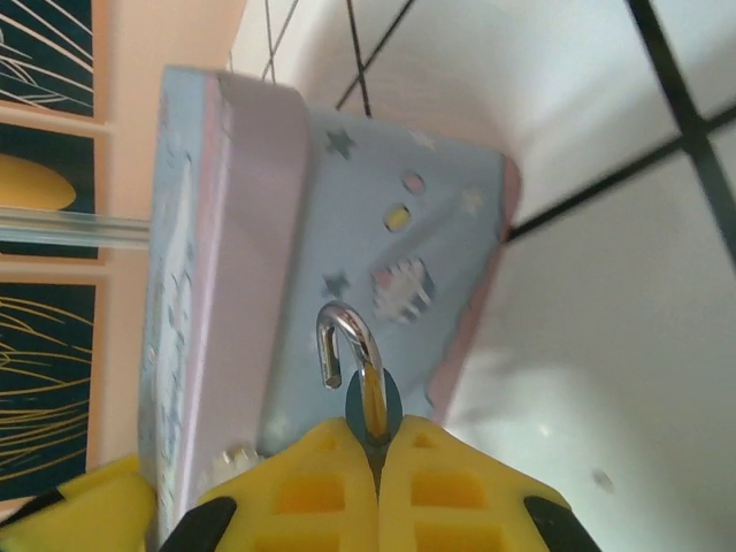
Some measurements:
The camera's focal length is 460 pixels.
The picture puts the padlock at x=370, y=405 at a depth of 84 mm.
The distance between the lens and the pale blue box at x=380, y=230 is 98 mm.
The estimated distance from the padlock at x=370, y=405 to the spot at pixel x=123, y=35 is 489 mm.
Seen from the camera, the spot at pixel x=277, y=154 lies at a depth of 80 mm.
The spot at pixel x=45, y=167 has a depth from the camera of 605 mm.
